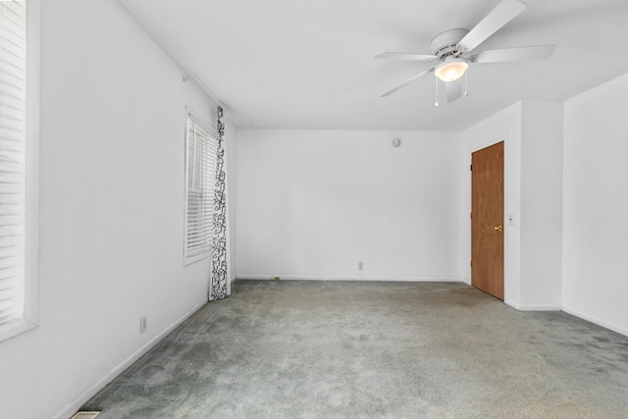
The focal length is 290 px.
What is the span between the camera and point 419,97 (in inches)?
135

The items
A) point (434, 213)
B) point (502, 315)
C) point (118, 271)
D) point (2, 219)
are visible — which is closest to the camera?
point (2, 219)

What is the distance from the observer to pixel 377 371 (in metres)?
2.12

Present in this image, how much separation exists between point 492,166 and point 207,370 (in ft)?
13.7

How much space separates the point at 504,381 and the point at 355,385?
40.8 inches

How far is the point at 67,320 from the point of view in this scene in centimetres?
159

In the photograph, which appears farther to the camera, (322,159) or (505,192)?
(322,159)

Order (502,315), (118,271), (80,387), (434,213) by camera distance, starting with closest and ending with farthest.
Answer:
1. (80,387)
2. (118,271)
3. (502,315)
4. (434,213)

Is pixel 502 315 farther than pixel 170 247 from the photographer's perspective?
Yes

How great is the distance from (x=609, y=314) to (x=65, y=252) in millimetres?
4630

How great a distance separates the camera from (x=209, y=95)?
3.47 metres

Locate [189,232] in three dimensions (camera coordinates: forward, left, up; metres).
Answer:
(3.21, 1.36, -0.25)

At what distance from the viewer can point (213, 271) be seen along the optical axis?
370 centimetres

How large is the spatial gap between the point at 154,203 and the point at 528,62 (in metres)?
3.49

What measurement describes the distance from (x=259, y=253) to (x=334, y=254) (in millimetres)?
1243

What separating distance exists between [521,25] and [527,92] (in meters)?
1.53

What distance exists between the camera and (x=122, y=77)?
6.64 feet

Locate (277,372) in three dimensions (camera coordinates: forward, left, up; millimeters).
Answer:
(2105, 265, -1172)

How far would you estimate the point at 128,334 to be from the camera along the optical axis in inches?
83.2

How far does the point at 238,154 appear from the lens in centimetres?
493

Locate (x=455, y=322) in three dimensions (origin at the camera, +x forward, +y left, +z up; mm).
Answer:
(3090, -1497, -1191)

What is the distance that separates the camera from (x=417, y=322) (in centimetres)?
308

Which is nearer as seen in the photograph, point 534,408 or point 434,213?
point 534,408
